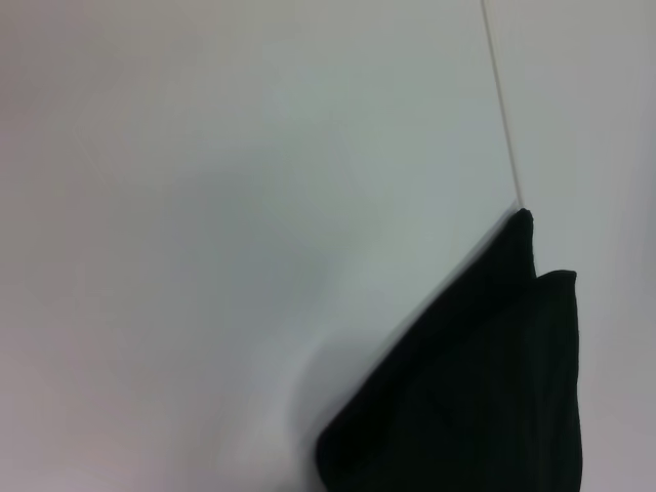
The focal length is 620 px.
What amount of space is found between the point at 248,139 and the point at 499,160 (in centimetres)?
18.6

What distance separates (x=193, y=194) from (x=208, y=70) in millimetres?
32

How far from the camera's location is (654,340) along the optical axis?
26.56 inches

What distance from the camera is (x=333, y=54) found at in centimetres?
19.8

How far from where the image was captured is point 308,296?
184 mm

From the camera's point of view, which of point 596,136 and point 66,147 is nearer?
point 66,147

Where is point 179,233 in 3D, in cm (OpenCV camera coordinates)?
(-3.3, -0.4, 14.5)

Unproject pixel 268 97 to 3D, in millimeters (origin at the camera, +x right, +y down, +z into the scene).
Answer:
(-15, -42, 172)

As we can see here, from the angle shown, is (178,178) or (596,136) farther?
(596,136)

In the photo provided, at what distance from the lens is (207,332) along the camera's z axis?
0.152 metres

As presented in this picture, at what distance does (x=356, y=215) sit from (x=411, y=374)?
67 millimetres

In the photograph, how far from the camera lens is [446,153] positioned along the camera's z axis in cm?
26.4

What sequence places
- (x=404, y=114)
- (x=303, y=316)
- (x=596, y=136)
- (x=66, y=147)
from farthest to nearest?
(x=596, y=136)
(x=404, y=114)
(x=303, y=316)
(x=66, y=147)

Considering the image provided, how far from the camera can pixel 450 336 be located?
25.9cm

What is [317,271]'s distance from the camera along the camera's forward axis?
18.8 centimetres

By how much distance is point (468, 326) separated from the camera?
27.2 cm

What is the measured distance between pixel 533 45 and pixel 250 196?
26.2cm

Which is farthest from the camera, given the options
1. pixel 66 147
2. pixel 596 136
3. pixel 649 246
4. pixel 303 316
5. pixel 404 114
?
pixel 649 246

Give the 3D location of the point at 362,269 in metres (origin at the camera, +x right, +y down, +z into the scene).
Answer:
(0.014, 0.007, 0.208)

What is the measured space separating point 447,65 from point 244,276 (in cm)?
15.4

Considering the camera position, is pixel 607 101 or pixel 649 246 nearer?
pixel 607 101

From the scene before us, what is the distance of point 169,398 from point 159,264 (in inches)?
1.20

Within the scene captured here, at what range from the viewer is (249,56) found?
0.166m
